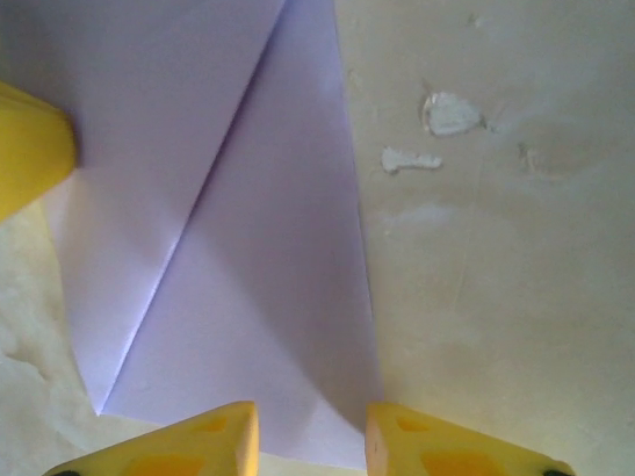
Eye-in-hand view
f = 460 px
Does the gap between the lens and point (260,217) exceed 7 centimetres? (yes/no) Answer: Yes
